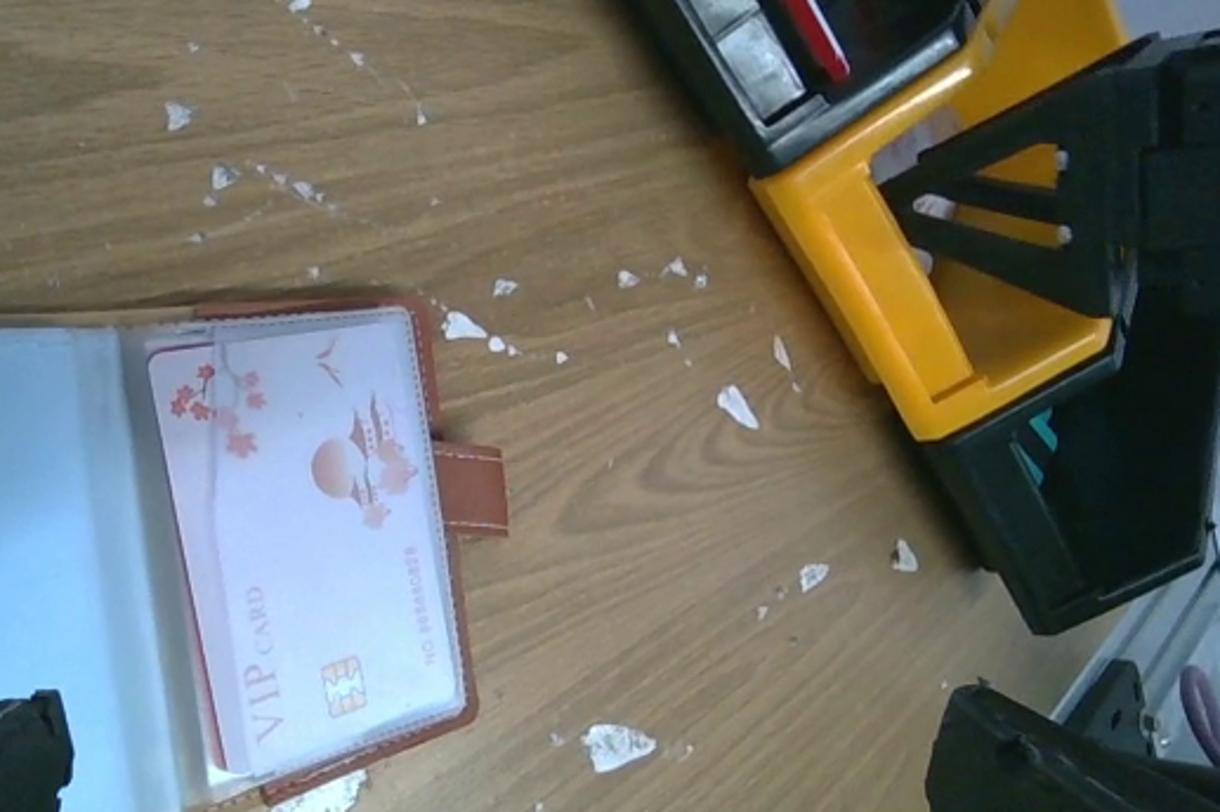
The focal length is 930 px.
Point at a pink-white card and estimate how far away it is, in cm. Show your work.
Position in the image: (293, 418)
Opposite edges: (275, 319), (351, 749)
Size in pixels = sqrt((351 - 275)^2 + (749 - 319)^2) = 437 px
Real size ≈ 9.2 cm
Distance = focal length * real size / size in pixels = 930 * 9.2 / 437 = 19.6 cm
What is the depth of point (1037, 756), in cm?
7.6
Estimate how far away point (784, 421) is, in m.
0.326
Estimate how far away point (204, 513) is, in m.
0.181
